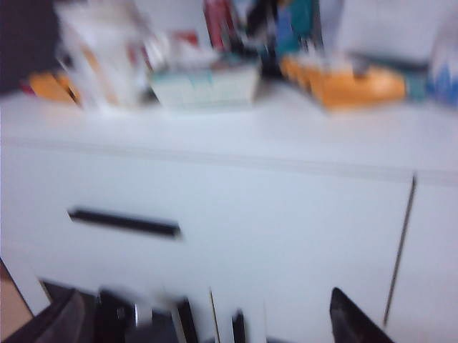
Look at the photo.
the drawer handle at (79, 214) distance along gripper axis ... 10.0 in
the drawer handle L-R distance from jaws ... 7.5 in left
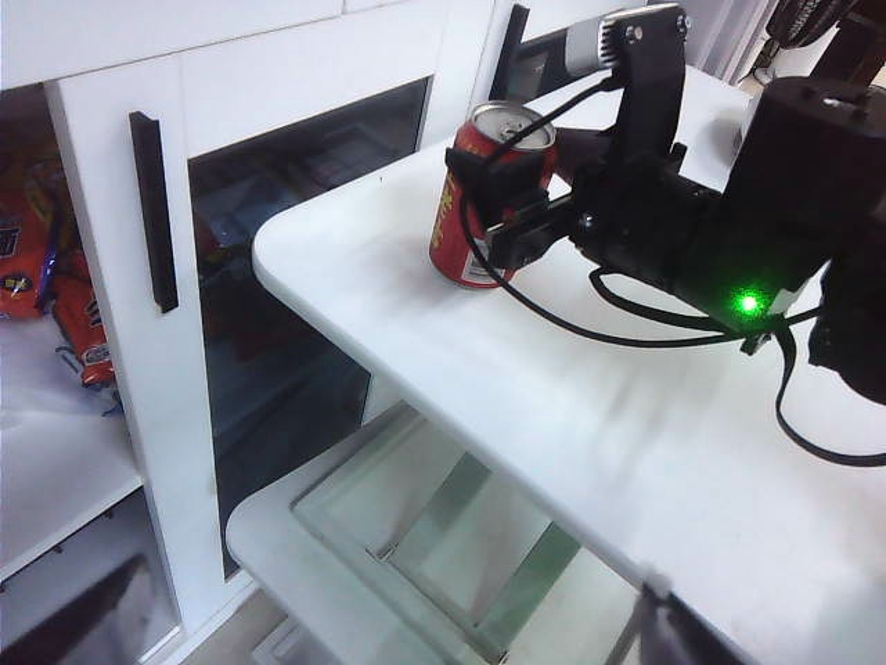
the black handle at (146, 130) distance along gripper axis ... 11.8 in
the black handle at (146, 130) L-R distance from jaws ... 6.6 in left
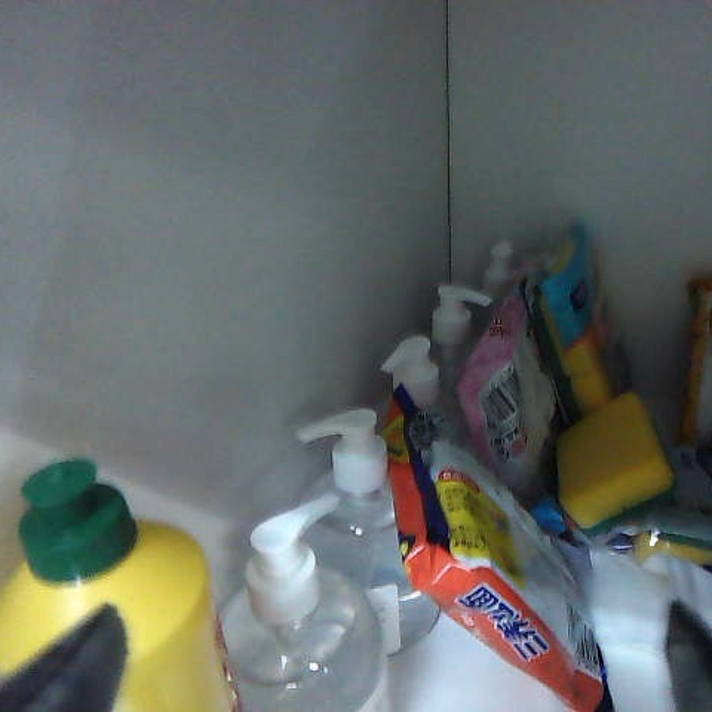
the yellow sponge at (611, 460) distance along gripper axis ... 11.2 in
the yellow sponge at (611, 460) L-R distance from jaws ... 4.3 in right
